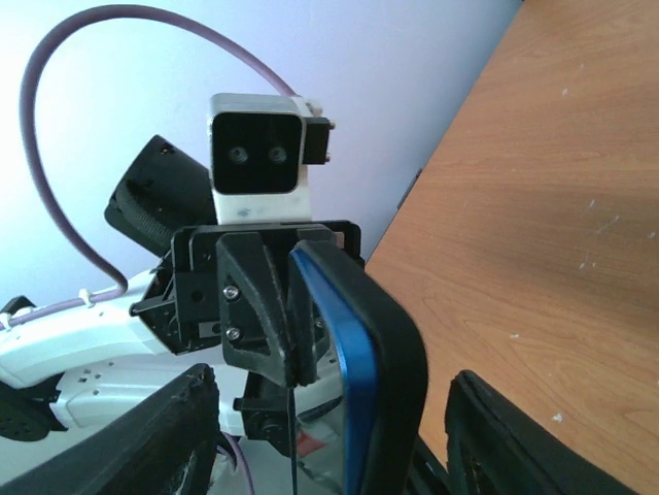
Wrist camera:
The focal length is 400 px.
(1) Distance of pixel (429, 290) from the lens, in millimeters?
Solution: About 505 millimeters.
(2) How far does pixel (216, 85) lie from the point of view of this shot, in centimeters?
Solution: About 64.2 centimeters.
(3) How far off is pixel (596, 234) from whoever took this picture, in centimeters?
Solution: About 34.4 centimeters.
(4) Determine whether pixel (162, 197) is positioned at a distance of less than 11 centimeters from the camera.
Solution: No.
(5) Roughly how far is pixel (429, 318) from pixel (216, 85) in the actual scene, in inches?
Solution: About 19.0 inches.
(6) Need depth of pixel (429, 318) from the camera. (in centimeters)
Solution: About 47.9 centimeters.
